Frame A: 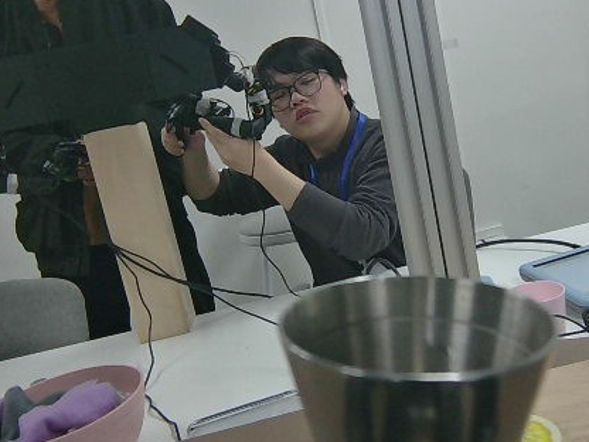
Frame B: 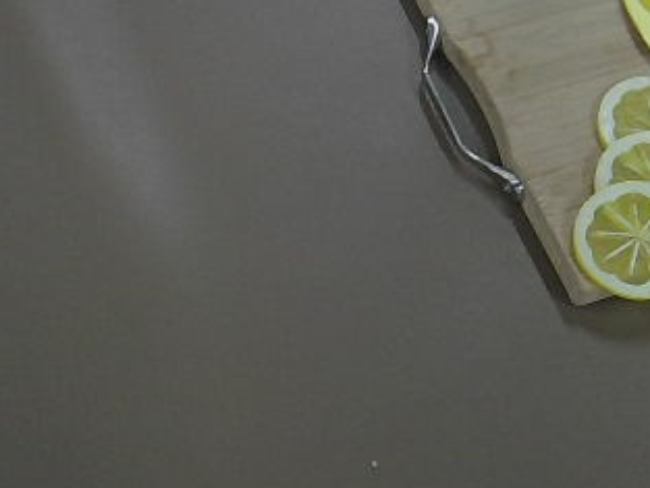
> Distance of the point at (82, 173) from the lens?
Roughly 48 centimetres
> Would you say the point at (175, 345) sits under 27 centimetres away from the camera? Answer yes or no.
No
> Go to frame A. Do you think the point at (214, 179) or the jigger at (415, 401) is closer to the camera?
The jigger at (415, 401)
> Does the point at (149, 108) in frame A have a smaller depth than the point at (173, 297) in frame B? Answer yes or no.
No
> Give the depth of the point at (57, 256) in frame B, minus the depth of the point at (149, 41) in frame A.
-68 centimetres
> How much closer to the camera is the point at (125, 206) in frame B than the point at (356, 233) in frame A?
76 centimetres
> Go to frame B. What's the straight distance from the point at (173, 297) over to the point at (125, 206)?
Roughly 6 centimetres
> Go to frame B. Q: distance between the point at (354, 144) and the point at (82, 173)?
Roughly 14 centimetres
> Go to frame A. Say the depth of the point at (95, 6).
Roughly 156 centimetres
